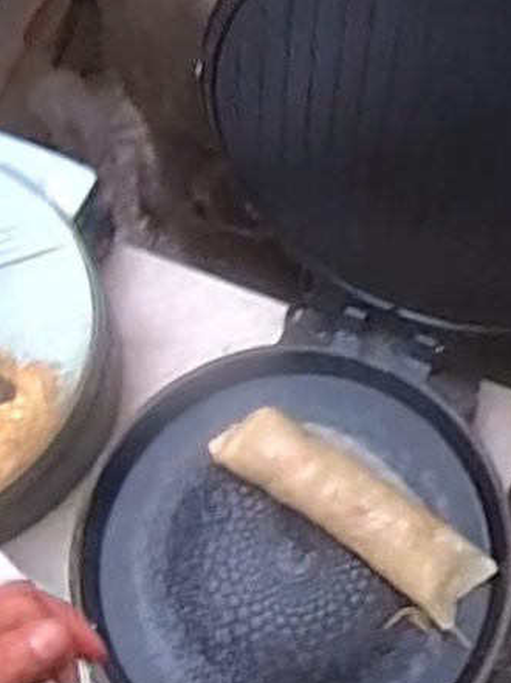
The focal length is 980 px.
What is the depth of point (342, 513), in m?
0.770
